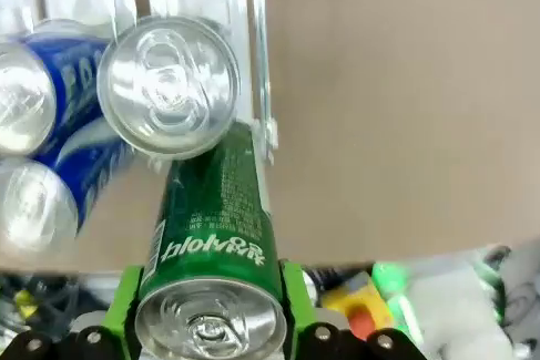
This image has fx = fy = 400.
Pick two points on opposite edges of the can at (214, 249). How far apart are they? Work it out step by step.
Physical size ≈ 4.2 cm
Edges: (150, 257), (273, 242)
Size in pixels = √((273 - 150)² + (257 - 242)²) = 124 px
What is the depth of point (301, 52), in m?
0.27
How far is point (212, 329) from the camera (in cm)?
11.5
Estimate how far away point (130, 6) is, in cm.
25.5
